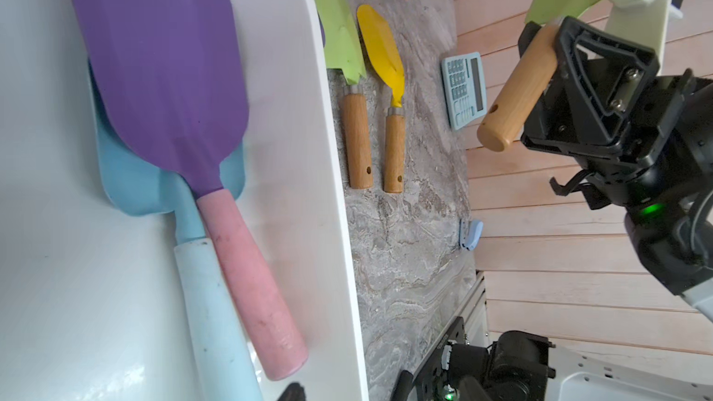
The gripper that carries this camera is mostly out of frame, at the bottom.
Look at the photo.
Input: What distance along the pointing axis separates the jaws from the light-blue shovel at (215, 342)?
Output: Close to 4.4 cm.
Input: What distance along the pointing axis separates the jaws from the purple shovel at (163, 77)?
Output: Close to 9.6 cm.
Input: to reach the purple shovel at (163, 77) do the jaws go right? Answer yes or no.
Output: no
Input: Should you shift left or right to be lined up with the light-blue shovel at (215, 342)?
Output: Should be left.
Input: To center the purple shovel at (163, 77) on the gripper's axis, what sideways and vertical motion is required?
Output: The in-plane displacement from the gripper axis to the purple shovel at (163, 77) amounts to 10.3 cm to the left and 7.7 cm up.
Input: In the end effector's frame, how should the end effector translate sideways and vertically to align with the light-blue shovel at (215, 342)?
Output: You'd move 7.9 cm to the left and 2.8 cm down.
